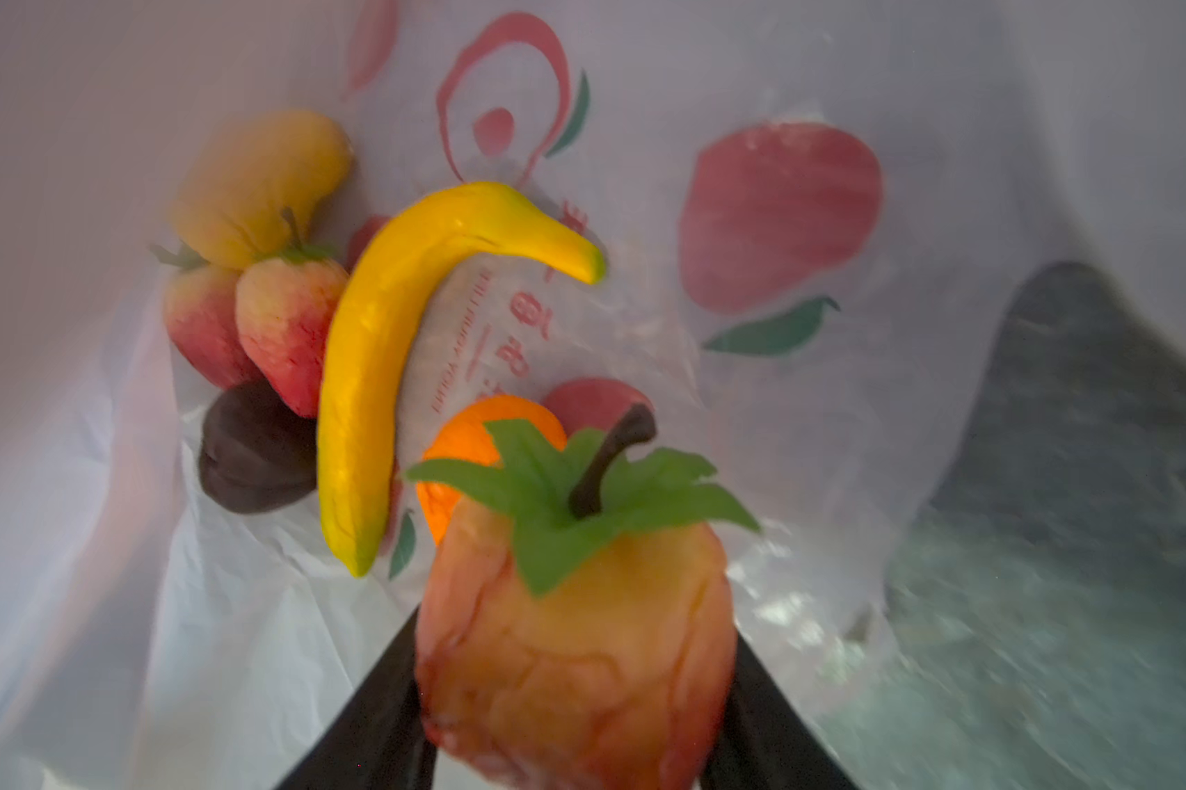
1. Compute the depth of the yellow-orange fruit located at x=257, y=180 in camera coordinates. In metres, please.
around 0.207m
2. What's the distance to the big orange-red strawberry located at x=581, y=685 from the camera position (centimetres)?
around 5.9cm
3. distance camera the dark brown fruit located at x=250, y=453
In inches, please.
around 8.4in
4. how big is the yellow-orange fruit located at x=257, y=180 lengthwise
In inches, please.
around 3.2in
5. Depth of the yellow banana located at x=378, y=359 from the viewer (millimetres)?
around 202mm
